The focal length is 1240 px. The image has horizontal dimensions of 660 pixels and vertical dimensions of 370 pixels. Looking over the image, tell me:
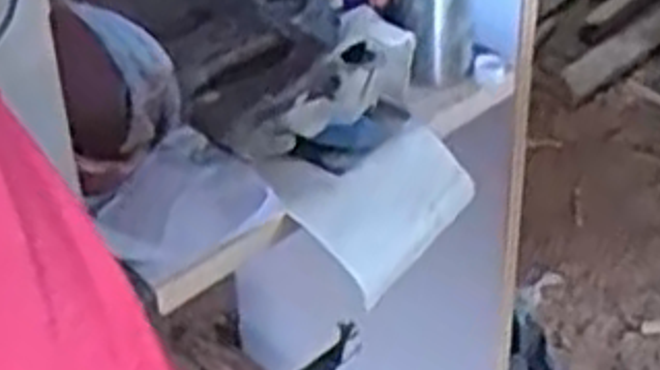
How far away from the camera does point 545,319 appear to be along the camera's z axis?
2071 millimetres

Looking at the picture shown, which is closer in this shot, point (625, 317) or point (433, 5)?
point (433, 5)

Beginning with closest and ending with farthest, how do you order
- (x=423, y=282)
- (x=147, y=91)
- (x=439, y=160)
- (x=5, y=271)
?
1. (x=5, y=271)
2. (x=147, y=91)
3. (x=439, y=160)
4. (x=423, y=282)

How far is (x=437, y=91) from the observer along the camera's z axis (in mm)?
1151

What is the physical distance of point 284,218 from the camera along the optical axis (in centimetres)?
100.2

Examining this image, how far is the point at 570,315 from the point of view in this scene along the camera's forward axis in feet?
6.861

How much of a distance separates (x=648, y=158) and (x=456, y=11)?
1594 mm

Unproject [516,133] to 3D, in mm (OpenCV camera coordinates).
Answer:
(188, -52, 1249)

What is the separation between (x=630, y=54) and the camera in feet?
8.905

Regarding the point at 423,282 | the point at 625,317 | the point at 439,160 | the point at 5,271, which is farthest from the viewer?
the point at 625,317

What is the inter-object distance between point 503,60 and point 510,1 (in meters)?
0.058

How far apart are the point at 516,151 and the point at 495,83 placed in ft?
0.430

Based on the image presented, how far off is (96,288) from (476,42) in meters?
0.875

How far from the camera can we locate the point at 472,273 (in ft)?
4.687

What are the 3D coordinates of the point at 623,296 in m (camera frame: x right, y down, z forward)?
(0.527, 0.201, 2.211)

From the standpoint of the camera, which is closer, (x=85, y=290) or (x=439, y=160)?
(x=85, y=290)

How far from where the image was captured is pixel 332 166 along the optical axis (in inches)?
41.83

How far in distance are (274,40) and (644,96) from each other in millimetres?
1828

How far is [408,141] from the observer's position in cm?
109.6

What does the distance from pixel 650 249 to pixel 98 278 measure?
205.2 cm

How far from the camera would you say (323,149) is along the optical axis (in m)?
1.076

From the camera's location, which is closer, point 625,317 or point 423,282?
point 423,282

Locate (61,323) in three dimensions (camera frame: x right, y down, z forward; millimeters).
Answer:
(-69, 36, 331)
